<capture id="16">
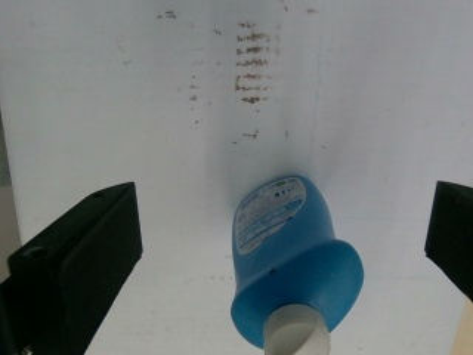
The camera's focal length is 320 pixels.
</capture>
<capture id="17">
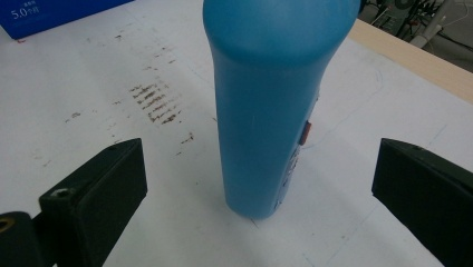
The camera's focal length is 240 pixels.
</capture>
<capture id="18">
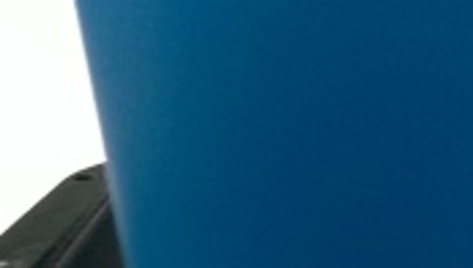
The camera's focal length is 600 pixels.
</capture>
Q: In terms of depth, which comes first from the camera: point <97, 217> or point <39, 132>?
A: point <97, 217>
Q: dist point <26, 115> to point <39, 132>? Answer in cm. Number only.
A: 1.8
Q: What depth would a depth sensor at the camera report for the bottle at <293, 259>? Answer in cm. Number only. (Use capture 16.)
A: 18.0
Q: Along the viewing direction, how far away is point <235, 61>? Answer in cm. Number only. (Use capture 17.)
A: 7.4
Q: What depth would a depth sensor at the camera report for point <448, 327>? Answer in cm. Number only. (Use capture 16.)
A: 37.2
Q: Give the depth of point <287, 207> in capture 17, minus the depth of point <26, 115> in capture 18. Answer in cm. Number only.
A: -6.9
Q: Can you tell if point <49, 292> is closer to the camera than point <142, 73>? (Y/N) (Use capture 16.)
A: Y
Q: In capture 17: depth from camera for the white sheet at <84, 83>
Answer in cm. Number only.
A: 28.8
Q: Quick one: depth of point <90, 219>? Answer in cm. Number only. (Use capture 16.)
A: 7.6
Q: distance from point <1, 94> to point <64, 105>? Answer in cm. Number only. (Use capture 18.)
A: 3.5
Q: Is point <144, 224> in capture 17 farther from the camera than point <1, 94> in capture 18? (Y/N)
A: N
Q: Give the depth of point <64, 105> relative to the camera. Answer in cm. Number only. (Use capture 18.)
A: 27.5
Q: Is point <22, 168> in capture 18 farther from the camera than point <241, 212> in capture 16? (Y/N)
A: N
